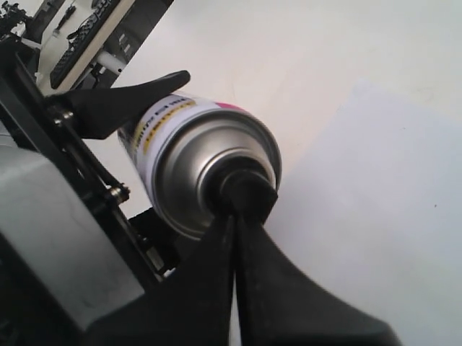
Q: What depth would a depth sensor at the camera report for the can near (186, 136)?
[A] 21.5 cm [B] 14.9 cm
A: B
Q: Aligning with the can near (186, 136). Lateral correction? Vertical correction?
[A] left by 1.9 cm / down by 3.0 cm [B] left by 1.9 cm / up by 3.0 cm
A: B
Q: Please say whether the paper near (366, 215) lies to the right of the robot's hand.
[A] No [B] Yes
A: B
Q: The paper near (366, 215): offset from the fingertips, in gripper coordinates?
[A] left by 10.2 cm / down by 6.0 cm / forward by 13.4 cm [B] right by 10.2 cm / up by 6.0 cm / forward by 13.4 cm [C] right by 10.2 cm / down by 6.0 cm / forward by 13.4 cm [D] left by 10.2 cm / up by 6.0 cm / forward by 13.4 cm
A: C
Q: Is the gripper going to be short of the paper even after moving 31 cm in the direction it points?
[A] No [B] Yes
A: A
